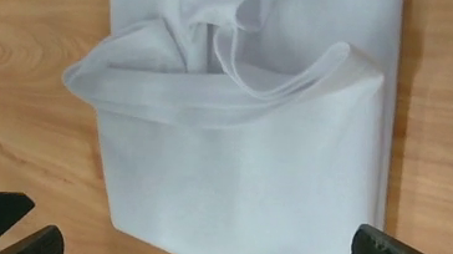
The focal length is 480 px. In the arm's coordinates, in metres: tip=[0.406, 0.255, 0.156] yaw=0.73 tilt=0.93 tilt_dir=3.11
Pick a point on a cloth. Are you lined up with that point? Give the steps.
Cloth: at (238, 85)
Where the gripper would land if lowered straight down: (398, 160)
Error right in the image ≈ -0.086 m
Error up in the image ≈ 0.033 m
Image right, in the arm's axes = (cos(yaw), sin(yaw)) = (cos(0.73), sin(0.73)) = (0.745, 0.667)
Image up, in the arm's axes = (-sin(yaw), cos(yaw)) = (-0.667, 0.745)
Move = error right × image right + error up × image up = -0.086 × (0.745, 0.667) + 0.033 × (-0.667, 0.745) = (-0.086, -0.033) m
New position = tip + move = (0.406, 0.255) + (-0.086, -0.033) = (0.320, 0.222) m
Length of the move = √((-0.086)² + (-0.033)²) = 0.092 m
Lined up (within 0.02 m)? 0.092 ≥ 0.02, so no
